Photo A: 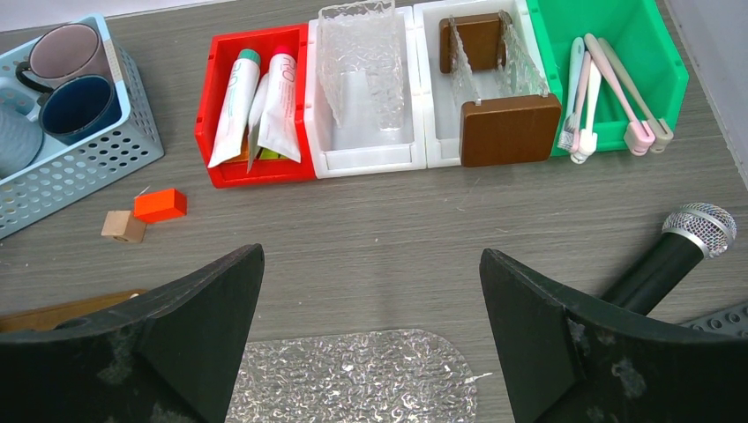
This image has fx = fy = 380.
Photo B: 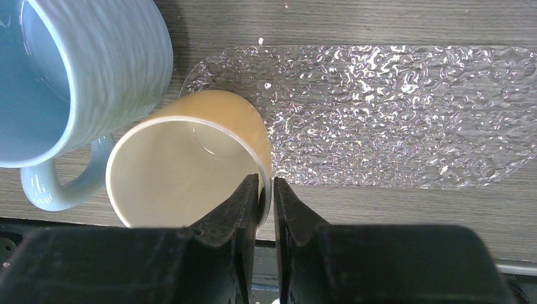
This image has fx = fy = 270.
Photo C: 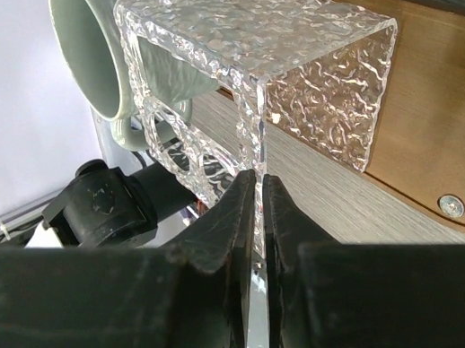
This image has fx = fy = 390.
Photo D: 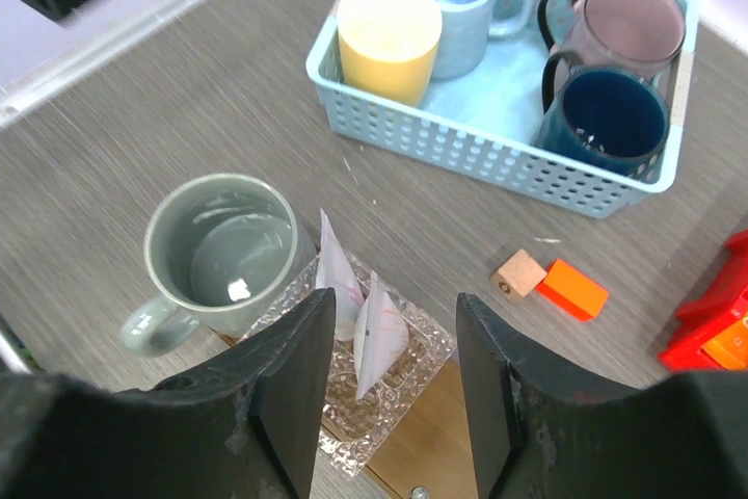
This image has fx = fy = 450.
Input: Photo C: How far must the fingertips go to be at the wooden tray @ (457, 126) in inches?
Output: 3.6 inches from the fingertips.
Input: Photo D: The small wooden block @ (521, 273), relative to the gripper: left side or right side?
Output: For the small wooden block @ (521, 273), it's right.
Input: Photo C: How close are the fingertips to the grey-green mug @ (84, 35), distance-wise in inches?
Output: Around 7.4 inches to the grey-green mug @ (84, 35).
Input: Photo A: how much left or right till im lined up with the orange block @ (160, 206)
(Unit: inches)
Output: Probably 9.7 inches left.
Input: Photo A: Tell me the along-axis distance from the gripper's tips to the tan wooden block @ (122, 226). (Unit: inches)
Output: The tan wooden block @ (122, 226): 7.0 inches.
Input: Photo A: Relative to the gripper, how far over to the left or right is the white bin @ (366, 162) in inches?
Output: Roughly 0.3 inches left.
